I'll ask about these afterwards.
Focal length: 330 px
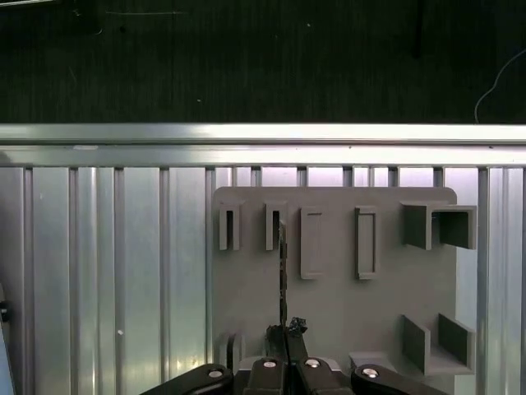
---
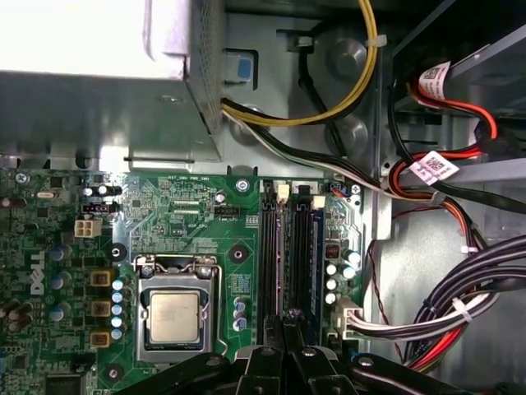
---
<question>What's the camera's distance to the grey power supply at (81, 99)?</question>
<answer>Roughly 7.9 centimetres</answer>
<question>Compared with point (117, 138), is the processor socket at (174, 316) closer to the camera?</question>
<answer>No</answer>
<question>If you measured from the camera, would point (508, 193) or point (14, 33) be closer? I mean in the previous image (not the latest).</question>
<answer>Point (508, 193)</answer>
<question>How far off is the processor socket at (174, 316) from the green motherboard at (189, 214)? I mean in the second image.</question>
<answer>Roughly 6.3 centimetres</answer>
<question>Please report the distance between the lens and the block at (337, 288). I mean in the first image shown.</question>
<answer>Roughly 27.4 centimetres</answer>
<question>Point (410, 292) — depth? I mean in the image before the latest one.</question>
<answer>Roughly 27.4 centimetres</answer>
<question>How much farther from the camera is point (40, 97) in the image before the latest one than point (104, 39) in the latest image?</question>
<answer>100.8 centimetres</answer>
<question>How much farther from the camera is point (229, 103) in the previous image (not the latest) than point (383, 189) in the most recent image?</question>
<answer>86.7 centimetres</answer>
